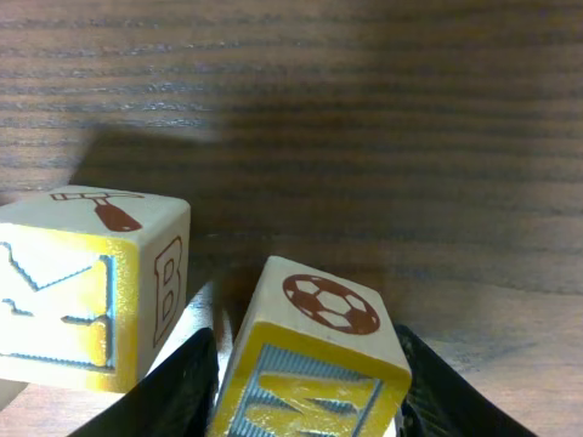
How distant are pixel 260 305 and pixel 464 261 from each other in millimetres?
52

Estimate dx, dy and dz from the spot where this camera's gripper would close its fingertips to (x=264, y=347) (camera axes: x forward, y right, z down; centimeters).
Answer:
(-2.7, -0.6, -1.2)

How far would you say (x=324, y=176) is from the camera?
0.294 ft

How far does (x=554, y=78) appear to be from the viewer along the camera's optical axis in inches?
3.25

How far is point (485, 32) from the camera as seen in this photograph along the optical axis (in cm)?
8.1

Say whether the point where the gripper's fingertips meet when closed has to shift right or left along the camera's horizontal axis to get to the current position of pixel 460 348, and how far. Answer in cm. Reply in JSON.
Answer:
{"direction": "right", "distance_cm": 4.2}

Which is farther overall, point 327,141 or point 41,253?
point 327,141

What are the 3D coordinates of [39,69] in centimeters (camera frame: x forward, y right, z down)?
(8.6, -5.5, -3.2)

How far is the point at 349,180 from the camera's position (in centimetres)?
9.0

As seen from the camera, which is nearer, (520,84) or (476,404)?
(476,404)

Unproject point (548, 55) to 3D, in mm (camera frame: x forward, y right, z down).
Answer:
(81, 54, -34)

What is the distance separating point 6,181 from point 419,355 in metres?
0.101

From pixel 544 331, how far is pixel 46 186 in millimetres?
126

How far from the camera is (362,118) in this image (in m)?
0.086

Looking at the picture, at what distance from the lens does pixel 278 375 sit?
0.069 meters

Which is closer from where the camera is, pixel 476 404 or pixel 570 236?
pixel 476 404

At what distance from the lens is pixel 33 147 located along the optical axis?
3.55 inches

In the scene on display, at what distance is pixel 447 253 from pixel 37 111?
0.100 metres

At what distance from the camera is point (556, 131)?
0.280 feet

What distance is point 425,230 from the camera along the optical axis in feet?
0.302

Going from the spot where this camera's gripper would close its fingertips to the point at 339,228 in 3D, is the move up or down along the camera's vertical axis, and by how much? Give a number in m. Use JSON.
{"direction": "up", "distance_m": 0.032}

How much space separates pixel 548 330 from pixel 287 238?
7.0 cm

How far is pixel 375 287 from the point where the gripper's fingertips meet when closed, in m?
0.026

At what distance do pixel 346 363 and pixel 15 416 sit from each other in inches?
3.97

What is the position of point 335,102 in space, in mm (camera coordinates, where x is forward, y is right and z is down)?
(85, 10, -25)
